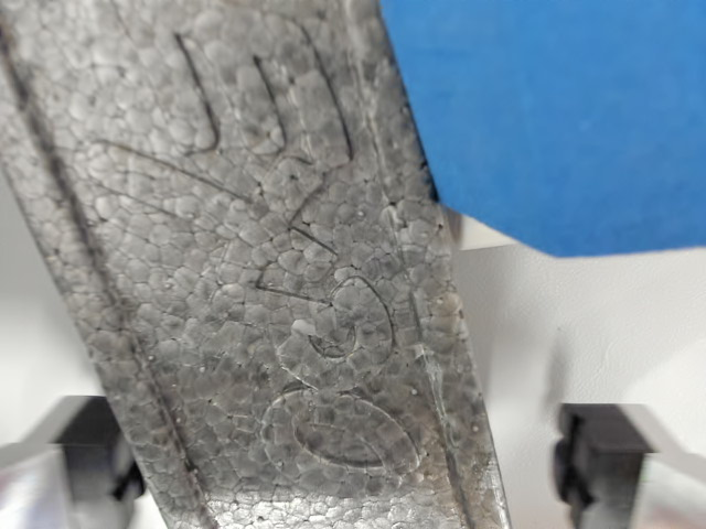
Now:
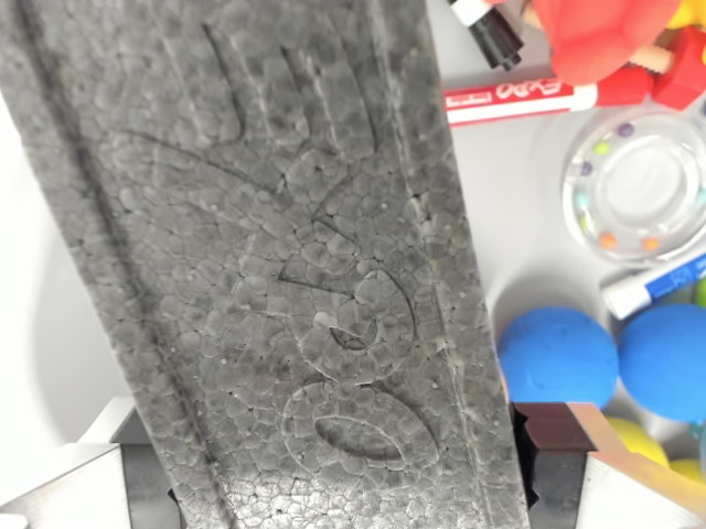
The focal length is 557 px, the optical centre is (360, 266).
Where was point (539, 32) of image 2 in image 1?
out of view
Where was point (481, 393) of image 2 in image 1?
moved
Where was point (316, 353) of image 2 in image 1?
moved
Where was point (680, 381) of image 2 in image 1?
out of view
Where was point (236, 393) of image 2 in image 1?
moved
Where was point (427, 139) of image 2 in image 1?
moved
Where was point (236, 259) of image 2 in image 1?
moved
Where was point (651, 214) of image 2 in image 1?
out of view
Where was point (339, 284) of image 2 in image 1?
moved
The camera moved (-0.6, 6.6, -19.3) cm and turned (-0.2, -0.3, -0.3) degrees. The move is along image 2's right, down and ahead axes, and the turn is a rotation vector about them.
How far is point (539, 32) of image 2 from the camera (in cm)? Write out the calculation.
Match in image 1: out of view, so can't triangulate
Depth by eye ≈ 27.9 cm
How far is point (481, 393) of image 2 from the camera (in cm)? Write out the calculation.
Match in image 1: it moved, so can't triangulate
Depth by eye ≈ 7.6 cm
